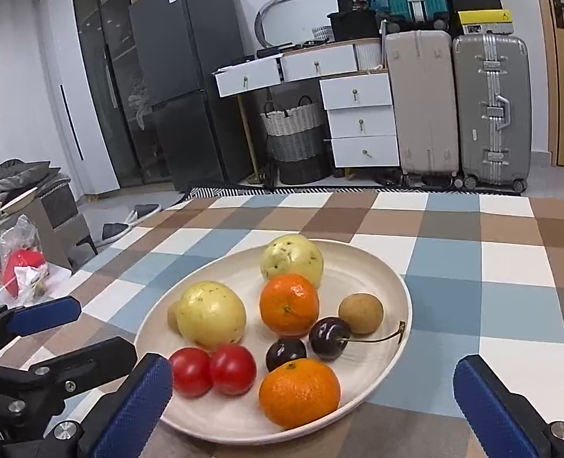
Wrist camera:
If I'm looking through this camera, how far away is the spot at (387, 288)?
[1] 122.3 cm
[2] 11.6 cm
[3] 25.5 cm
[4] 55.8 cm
[3] 25.5 cm
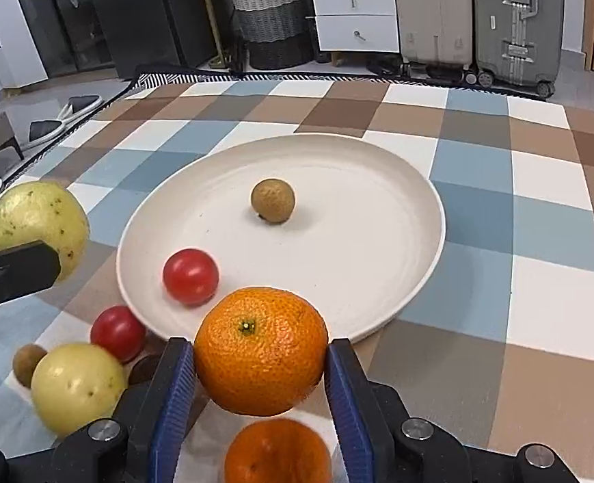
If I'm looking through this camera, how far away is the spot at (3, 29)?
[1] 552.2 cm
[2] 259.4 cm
[2] 259.4 cm
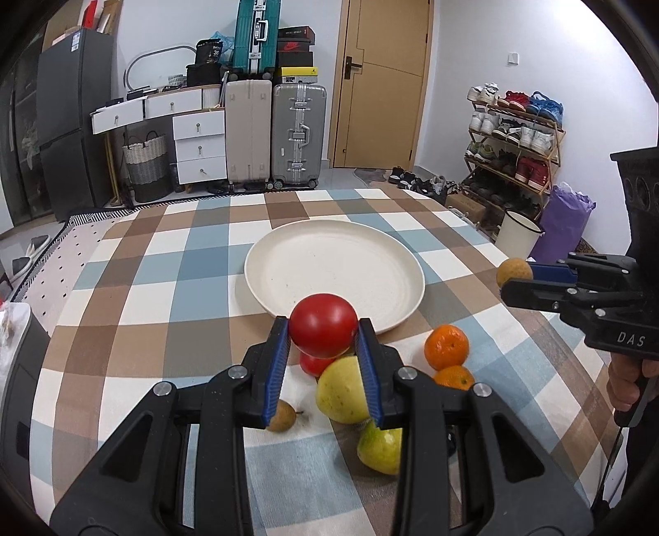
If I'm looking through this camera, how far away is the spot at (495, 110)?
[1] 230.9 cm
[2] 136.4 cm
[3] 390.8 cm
[2] 136.4 cm
